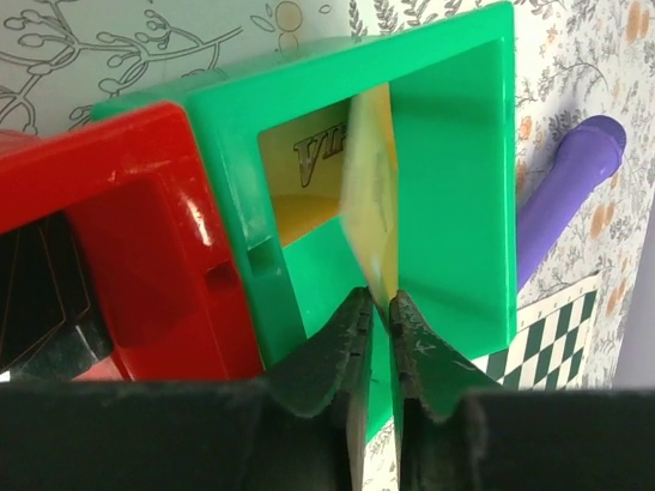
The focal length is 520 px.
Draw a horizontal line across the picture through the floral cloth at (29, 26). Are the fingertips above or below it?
below

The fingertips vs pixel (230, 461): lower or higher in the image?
higher

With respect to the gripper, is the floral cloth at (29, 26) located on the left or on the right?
left

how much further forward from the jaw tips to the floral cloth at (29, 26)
1.8 inches

